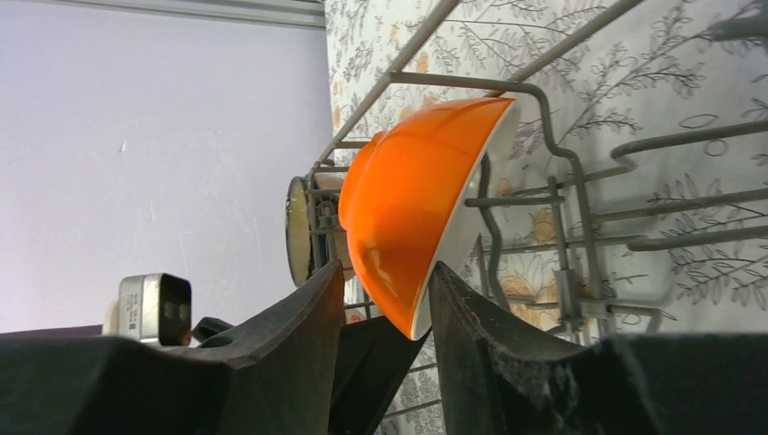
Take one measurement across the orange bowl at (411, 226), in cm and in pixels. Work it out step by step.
Physical size ≈ 8.5 cm
Edges: (367, 291), (466, 100)
Size in the image = √((466 − 367)² + (291 − 100)²) = 215 px
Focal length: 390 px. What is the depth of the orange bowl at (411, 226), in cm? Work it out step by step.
Depth = focal length × physical size ÷ size in the image = 390 × 8.5 ÷ 215 = 15.4 cm
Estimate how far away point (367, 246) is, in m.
0.15
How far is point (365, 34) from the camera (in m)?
0.42
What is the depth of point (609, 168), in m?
0.17
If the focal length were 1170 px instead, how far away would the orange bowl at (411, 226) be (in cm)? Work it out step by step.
Depth = focal length × physical size ÷ size in the image = 1170 × 8.5 ÷ 215 = 46.3 cm
